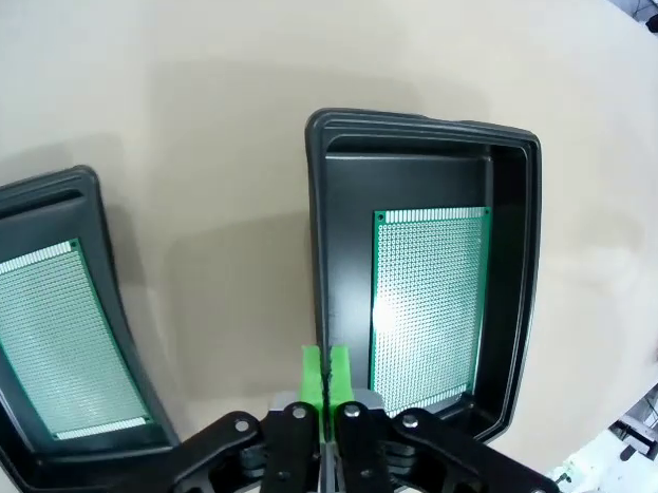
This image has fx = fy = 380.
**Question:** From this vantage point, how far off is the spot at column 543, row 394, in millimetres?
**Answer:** The camera is 334 millimetres from the spot at column 543, row 394.

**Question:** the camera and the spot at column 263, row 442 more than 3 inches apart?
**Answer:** yes

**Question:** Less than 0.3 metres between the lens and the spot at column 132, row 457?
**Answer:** yes

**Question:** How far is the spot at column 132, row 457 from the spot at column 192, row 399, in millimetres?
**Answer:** That's roughly 63 millimetres.

